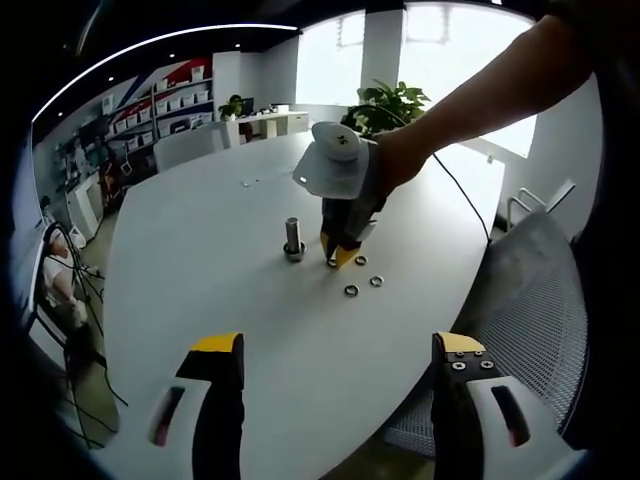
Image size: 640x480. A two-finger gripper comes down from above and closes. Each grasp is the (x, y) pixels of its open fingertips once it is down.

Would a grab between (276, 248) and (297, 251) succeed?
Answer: No

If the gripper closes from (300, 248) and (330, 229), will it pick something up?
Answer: No

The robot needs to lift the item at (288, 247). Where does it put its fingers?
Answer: [[283, 237], [303, 240]]

